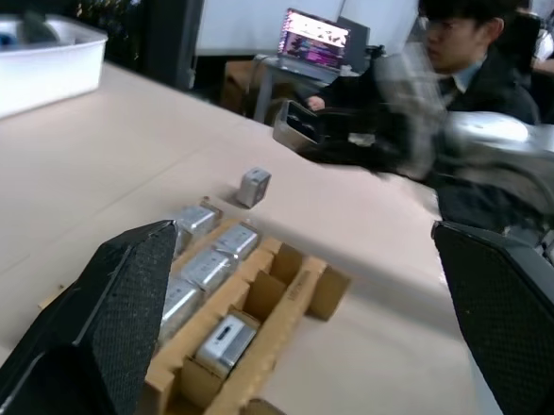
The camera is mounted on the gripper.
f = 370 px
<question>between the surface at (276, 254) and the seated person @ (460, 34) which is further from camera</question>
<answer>seated person @ (460, 34)</answer>
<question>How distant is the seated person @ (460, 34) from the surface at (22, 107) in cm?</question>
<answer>95.0</answer>
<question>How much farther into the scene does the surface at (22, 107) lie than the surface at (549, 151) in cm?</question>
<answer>18.3</answer>
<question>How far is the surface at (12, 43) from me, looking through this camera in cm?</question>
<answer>47.5</answer>
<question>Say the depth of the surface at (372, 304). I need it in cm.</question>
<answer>36.5</answer>
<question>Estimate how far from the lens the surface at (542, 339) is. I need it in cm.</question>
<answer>6.3</answer>
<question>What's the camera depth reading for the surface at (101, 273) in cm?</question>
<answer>6.9</answer>
